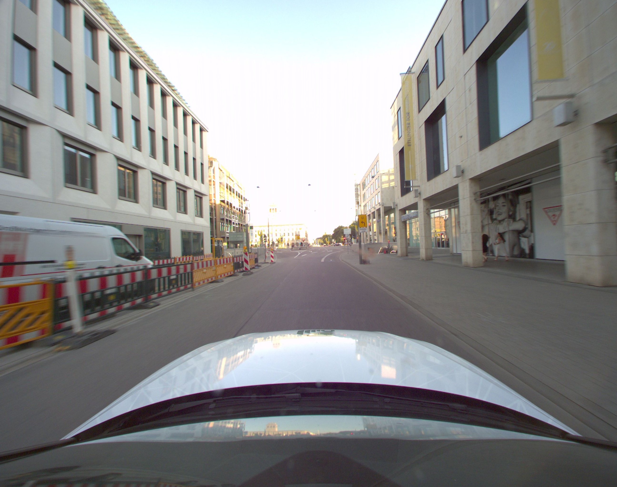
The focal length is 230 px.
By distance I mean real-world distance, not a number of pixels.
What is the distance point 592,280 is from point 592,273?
0.16 metres

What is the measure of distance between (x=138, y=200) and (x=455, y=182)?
1807cm

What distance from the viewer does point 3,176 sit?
791 cm

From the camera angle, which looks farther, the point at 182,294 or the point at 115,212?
the point at 115,212

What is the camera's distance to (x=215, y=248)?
2666 centimetres

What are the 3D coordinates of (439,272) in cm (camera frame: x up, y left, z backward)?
(-131, -555, -1011)

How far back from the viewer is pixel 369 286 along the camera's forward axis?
7981 millimetres

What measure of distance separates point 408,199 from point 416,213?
5.92 ft

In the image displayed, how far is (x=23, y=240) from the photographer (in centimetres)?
496

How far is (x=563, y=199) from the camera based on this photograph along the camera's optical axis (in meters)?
6.86

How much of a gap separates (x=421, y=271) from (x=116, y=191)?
1604cm

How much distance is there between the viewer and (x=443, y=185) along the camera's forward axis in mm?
13404

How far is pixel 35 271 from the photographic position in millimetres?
5102

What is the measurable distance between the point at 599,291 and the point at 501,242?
7936 millimetres

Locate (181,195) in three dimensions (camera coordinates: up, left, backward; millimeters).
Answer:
(3755, 10728, -18777)

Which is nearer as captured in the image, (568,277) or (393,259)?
(568,277)

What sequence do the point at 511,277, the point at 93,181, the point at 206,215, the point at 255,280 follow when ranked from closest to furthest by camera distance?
the point at 511,277
the point at 255,280
the point at 93,181
the point at 206,215

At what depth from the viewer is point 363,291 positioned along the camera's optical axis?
23.2 ft

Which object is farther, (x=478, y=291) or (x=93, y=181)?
(x=93, y=181)

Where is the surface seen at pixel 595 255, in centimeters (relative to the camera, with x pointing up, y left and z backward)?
(-34, -750, -612)

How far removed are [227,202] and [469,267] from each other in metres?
53.4

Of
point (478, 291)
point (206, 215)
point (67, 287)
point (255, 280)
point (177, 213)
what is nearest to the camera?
point (67, 287)

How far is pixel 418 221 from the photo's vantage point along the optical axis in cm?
1677
